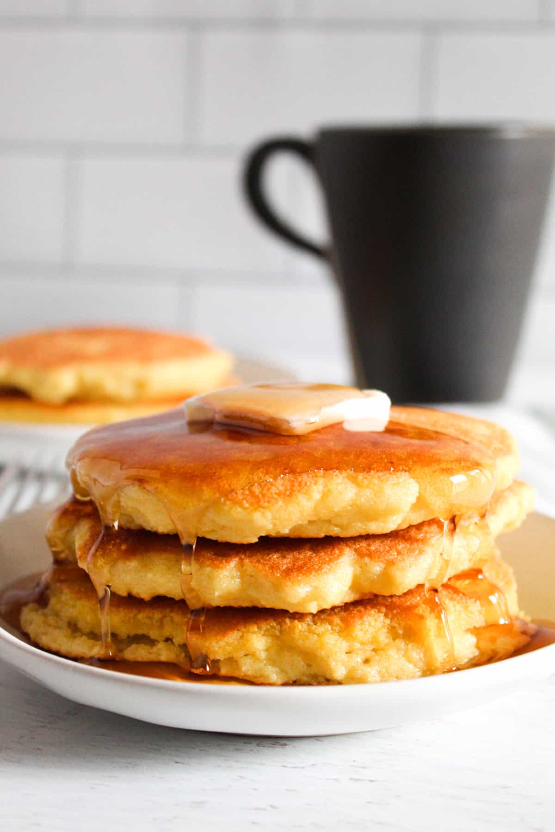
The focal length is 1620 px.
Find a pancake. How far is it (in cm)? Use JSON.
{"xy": [295, 637], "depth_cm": 34.4}
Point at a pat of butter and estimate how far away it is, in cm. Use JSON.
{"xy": [292, 407], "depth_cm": 37.7}
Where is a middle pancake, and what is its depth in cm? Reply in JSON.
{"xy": [280, 558], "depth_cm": 34.6}
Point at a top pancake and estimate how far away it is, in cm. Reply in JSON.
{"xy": [290, 477], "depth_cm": 34.5}
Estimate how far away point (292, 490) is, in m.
0.342
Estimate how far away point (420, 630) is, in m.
0.350
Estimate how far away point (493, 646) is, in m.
0.361
